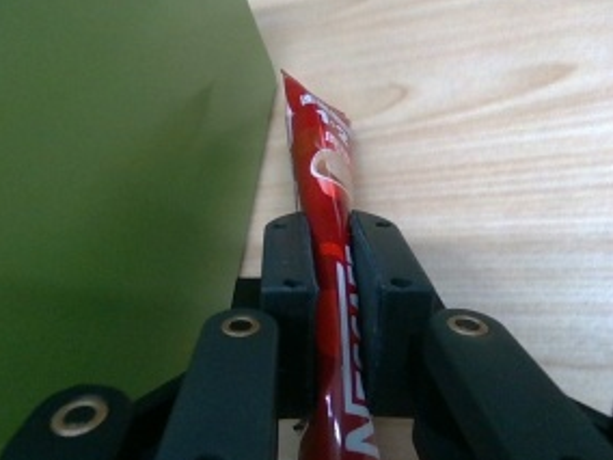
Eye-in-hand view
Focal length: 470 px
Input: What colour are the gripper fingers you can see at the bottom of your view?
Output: The gripper fingers are black.
Input: What's the z-distance of the green box at column 26, row 191 from the camera (metres)?
Output: 0.069 metres
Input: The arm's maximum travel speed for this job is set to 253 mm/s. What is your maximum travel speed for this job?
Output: 253 mm/s.
Input: What distance is pixel column 162, row 128 from the camera at (metres)?
Output: 0.105 metres
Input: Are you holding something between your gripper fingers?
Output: Yes, a slim packet.
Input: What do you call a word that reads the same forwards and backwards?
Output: A word that reads the same in both directions is called a palindrome.
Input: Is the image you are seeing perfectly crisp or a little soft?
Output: A little soft.
